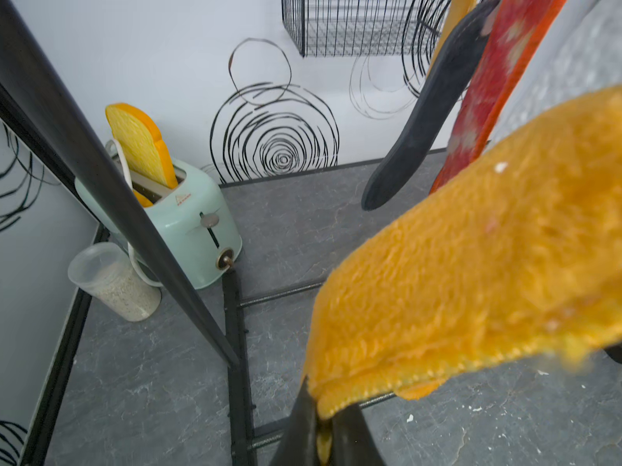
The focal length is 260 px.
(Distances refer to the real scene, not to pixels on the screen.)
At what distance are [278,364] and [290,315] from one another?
7.3cm

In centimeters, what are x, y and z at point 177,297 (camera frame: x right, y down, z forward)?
(-10.7, 4.9, 21.6)

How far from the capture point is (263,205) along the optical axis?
0.602 metres

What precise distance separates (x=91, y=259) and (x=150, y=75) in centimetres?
32.6

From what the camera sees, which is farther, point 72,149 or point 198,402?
point 198,402

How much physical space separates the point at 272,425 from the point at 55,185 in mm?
588

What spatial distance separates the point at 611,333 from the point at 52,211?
2.369ft

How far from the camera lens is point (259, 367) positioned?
15.78 inches

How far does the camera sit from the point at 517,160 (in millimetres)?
59

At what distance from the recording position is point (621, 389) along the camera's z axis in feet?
1.189

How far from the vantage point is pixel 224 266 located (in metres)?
0.469

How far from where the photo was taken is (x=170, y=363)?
40.8 cm

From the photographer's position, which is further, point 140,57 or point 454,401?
point 140,57

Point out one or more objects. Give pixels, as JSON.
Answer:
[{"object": "orange insole", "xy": [498, 250]}]

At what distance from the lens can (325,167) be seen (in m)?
0.713

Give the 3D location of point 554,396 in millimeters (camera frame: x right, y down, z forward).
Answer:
(360, 226, 361)

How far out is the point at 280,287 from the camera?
480mm

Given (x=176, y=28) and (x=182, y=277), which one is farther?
(x=176, y=28)
